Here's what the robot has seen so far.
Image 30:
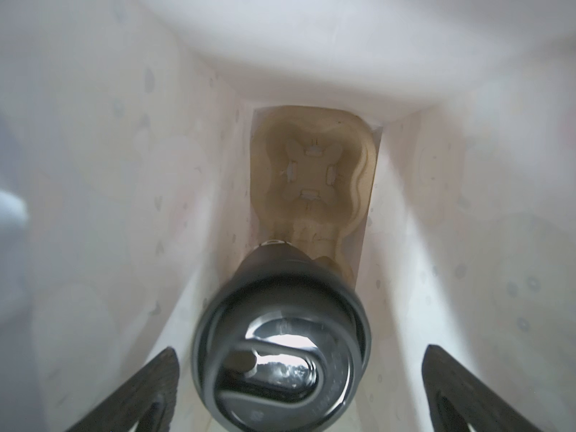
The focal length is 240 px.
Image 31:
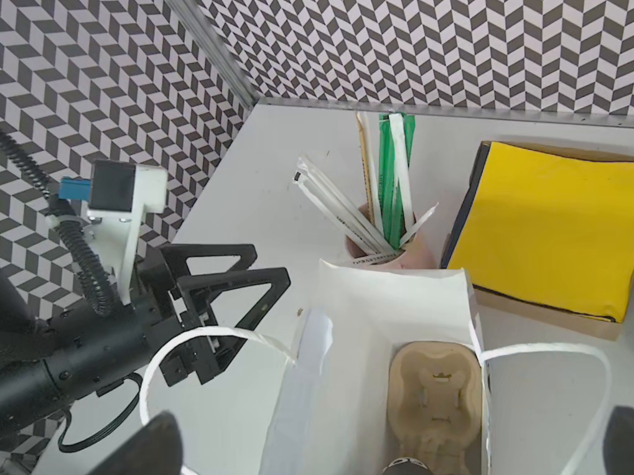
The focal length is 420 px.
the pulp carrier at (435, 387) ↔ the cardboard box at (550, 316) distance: 148 mm.
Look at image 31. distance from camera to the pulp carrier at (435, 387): 466 mm.
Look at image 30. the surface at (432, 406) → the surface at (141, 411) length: 95 mm.
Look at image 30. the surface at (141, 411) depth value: 71 mm.
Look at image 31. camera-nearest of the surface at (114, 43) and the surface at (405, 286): The surface at (405, 286).
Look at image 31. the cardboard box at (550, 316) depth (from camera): 444 mm.
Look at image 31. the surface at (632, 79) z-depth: 486 mm.
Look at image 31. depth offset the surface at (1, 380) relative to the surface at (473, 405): -137 mm.
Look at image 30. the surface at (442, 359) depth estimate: 79 mm.
